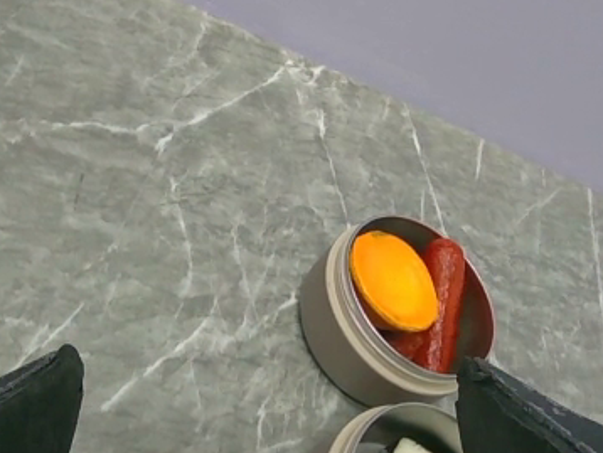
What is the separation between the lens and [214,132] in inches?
18.00

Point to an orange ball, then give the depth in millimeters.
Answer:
(394, 278), 374 millimeters

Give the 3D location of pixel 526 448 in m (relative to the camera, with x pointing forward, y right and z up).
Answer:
(0.102, 0.036, -0.035)

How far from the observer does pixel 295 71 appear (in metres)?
0.546

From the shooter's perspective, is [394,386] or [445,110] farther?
[445,110]

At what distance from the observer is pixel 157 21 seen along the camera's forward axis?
49.3cm

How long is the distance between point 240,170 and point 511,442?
0.355 m

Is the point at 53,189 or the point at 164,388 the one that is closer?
the point at 164,388

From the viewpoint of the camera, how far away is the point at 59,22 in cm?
44.2

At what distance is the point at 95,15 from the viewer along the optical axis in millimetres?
462

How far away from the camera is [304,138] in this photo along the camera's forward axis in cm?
50.1

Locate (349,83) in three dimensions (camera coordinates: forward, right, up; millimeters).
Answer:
(578, 41, 121)

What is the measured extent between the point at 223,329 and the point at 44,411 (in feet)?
0.800

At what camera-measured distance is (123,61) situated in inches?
17.74

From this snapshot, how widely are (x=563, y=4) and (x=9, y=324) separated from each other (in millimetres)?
474

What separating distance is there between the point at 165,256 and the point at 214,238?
3.7 centimetres

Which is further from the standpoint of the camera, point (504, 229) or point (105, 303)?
point (504, 229)

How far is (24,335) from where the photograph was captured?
30.8cm
